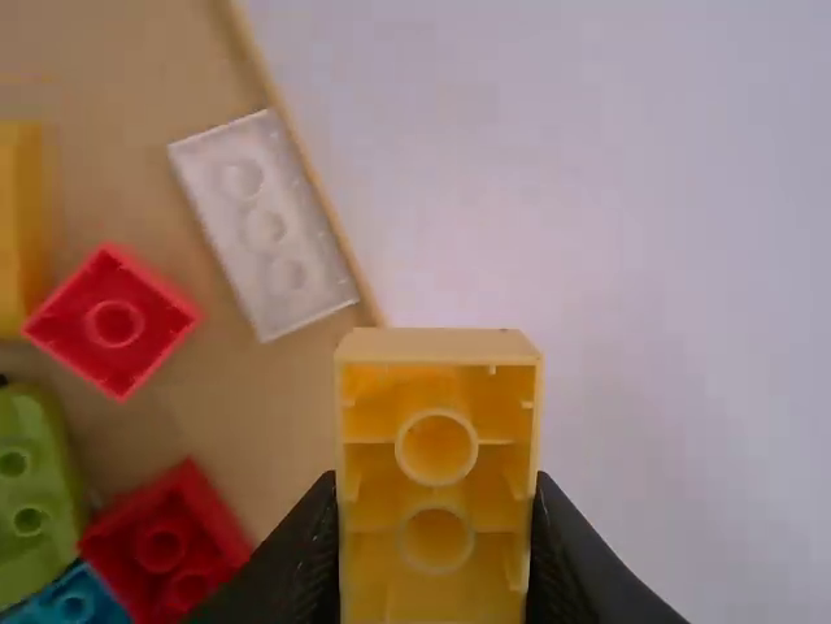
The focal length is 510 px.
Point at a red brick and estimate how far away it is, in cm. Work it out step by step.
Pixel: (113, 323)
Edges: (66, 282), (159, 365)
Size in the image = sqrt((159 - 66)^2 + (365 - 282)^2) = 125 px
Real size ≈ 3.2 cm
Distance = focal length * real size / size in the image = 510 * 3.2 / 125 = 13.1 cm
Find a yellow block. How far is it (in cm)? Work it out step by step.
Pixel: (436, 499)
Edges: (336, 475), (536, 475)
Size in the image = 536 - 336 = 200 px
Real size ≈ 3.2 cm
Distance = focal length * real size / size in the image = 510 * 3.2 / 200 = 8.2 cm
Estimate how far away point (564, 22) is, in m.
0.189
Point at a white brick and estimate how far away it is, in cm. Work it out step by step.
Pixel: (262, 224)
Edges: (219, 127), (310, 322)
Size in the image = sqrt((310 - 219)^2 + (322 - 127)^2) = 215 px
Real size ≈ 6.4 cm
Distance = focal length * real size / size in the image = 510 * 6.4 / 215 = 15.2 cm
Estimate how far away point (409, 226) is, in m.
0.181
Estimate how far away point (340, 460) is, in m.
0.080
